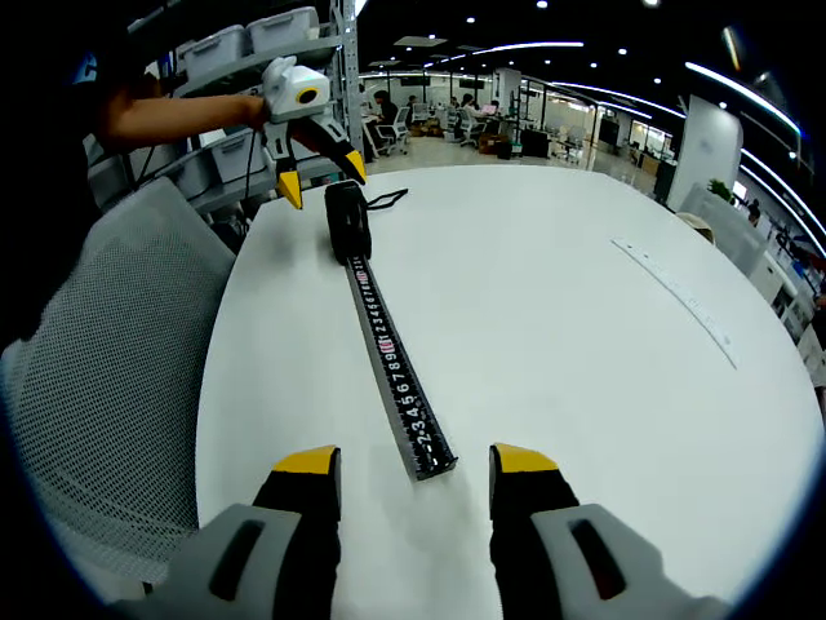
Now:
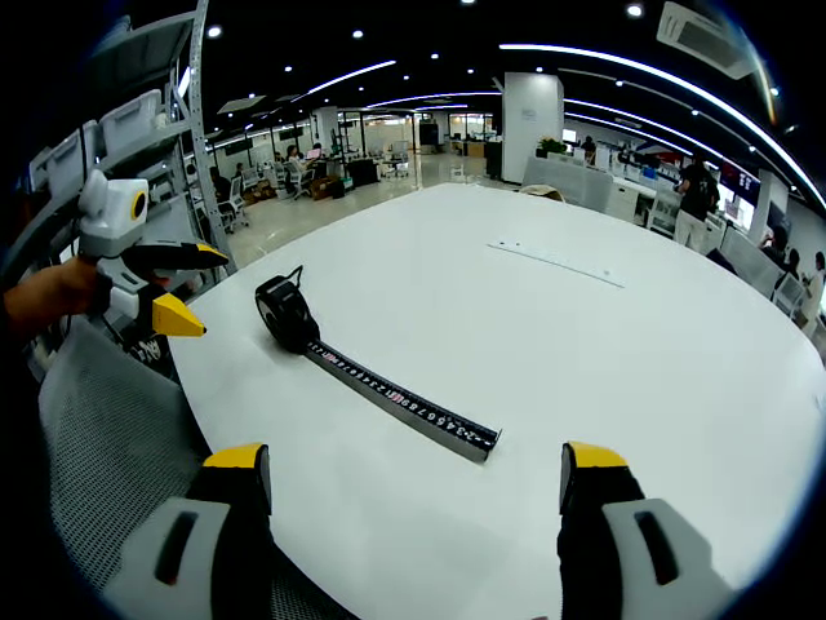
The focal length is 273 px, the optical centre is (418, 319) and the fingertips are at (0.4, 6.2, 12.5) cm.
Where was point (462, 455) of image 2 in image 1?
[402, 459]
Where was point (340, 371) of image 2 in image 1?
[359, 293]
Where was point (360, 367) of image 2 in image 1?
[381, 299]
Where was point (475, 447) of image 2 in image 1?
[416, 457]
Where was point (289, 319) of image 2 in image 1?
[340, 223]
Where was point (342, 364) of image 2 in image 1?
[367, 288]
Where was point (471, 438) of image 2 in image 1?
[422, 443]
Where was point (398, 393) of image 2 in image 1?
[392, 343]
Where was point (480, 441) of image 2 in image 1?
[429, 454]
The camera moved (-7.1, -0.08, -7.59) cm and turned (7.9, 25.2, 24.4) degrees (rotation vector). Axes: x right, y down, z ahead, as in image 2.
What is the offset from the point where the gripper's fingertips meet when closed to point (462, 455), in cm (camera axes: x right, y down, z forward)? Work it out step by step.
Same point in image 1: (402, 459)
Lens distortion: small
With the camera's turn undone = (402, 459) rotated by (-7.9, -25.2, -24.4) degrees = (350, 545)
Shift in x = 350 - 462 = -112 px
Pixels from centre = 350 - 418 = -68 px
Depth = (focal length * move right - pixels from centre * move ahead) / shift = (273 * (-7.1) - (-68) * (-7.59)) / (-112) = (-1938.3 - 516.12) / (-112) = -2454.42 / (-112) = 21.9 cm
Right of the camera: about 4.0 cm
Down from the camera: about 12.0 cm
Offset = (right, down, depth) - fingertips = (4.0, 12.0, 21.9) - (0.4, 6.2, 12.5) = (3.6, 5.8, 9.4) cm
Between the fingers? no
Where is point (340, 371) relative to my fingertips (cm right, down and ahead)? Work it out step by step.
Same point in image 1: (359, 293)
Lens distortion: small
With the camera's turn undone = (359, 293) rotated by (-7.9, -25.2, -24.4) degrees = (214, 391)
Shift in x = 214 - 340 = -126 px
Pixels from centre = 214 - 418 = -204 px
Depth = (focal length * move right - pixels from centre * move ahead) / shift = (273 * (-7.1) - (-204) * (-7.59)) / (-126) = (-1938.3 - 1548.36) / (-126) = -3486.66 / (-126) = 27.7 cm
Right of the camera: about -8.2 cm
Down from the camera: about 5.5 cm
Offset = (right, down, depth) - fingertips = (-8.2, 5.5, 27.7) - (0.4, 6.2, 12.5) = (-8.6, -0.7, 15.2) cm
Between the fingers? no
